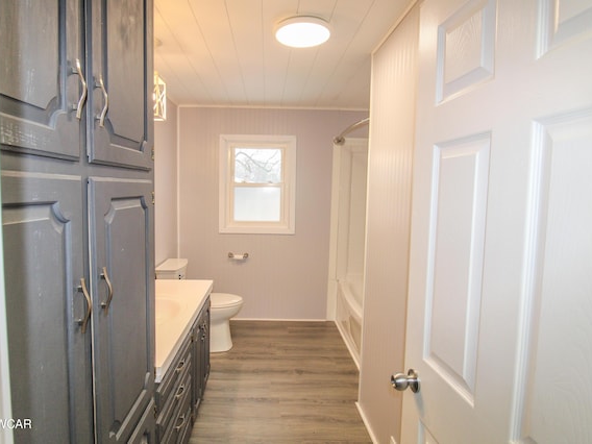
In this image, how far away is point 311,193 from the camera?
3.74 meters

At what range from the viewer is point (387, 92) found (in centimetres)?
187

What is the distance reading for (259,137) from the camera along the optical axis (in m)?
3.65

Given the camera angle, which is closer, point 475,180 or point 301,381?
point 475,180

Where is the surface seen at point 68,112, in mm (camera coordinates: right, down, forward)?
(-449, -216, 638)

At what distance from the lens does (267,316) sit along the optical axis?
12.6ft

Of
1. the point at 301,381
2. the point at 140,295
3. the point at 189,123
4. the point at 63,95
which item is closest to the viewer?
the point at 63,95

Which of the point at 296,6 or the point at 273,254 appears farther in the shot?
the point at 273,254

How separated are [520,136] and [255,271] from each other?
11.0 feet

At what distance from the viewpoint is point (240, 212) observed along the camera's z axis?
3.81m

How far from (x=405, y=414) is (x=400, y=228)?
866 mm

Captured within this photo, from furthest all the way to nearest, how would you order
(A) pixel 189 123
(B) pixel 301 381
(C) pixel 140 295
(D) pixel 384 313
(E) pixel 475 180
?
1. (A) pixel 189 123
2. (B) pixel 301 381
3. (D) pixel 384 313
4. (C) pixel 140 295
5. (E) pixel 475 180

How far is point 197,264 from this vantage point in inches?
147

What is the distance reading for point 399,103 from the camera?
1.69 m

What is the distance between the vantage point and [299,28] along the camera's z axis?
5.66ft

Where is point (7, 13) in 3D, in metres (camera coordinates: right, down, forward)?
(-0.43, -0.31, 0.48)

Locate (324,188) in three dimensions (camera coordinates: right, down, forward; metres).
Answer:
(0.32, -0.38, 3.75)

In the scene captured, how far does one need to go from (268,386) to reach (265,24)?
2.48m

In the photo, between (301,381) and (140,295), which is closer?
(140,295)

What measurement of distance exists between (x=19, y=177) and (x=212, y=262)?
3.31 meters

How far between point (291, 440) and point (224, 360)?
1102mm

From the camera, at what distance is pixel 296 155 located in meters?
3.69

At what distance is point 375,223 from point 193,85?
2012 millimetres
